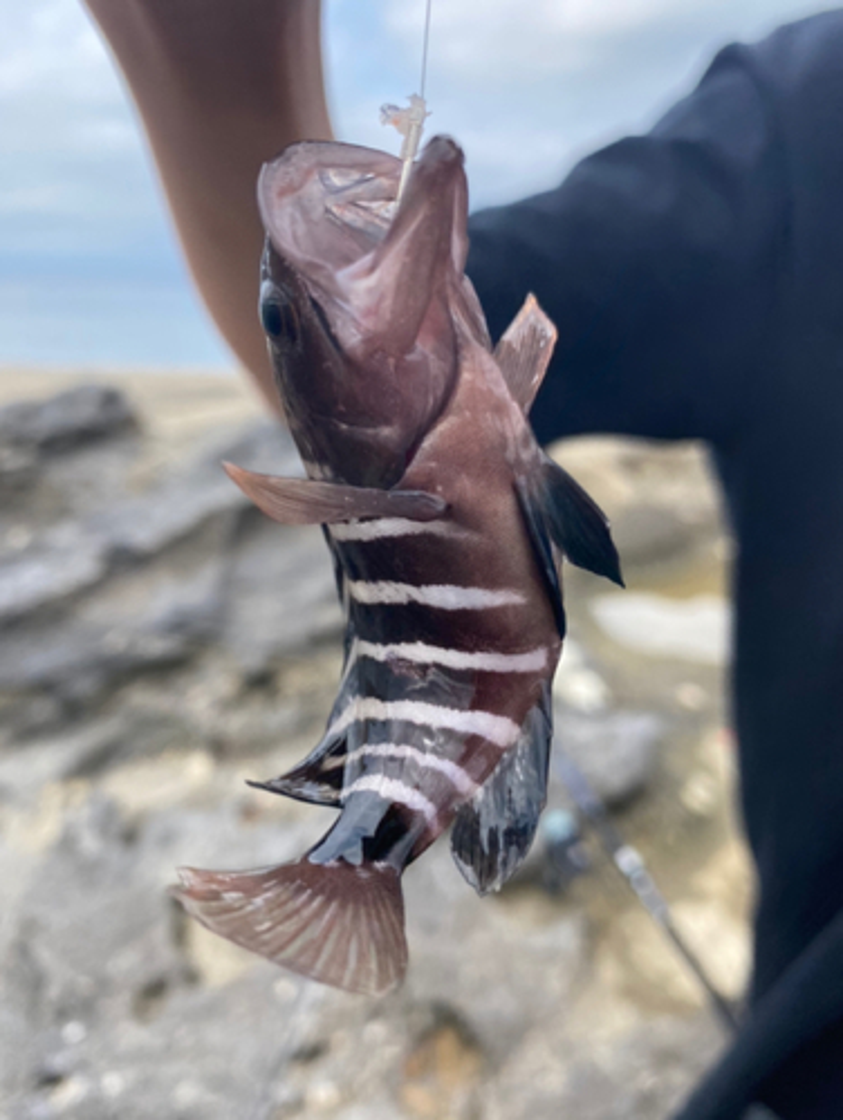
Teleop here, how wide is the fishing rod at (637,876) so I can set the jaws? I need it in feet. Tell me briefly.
Maybe 0.1 feet.
